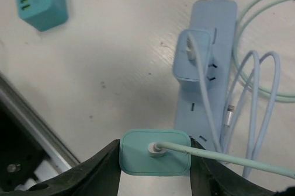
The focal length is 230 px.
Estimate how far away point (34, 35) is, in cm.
30.7
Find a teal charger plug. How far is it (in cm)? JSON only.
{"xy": [139, 153], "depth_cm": 13.2}
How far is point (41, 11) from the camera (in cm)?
27.1
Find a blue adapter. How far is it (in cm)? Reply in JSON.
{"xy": [192, 62], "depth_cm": 17.9}
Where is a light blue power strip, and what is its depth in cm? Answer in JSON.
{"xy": [217, 23], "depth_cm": 22.0}
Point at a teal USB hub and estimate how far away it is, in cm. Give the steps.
Location: (41, 2)
Opposite edges: (17, 6), (66, 0)
Apparent span = √((66 − 17)² + (6 − 0)²) = 49 px
Physical span ≈ 5.8 cm
Distance from the camera = focal length × physical span ÷ apparent span = 230 × 5.8 ÷ 49 = 27.2 cm
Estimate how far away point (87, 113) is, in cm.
27.4
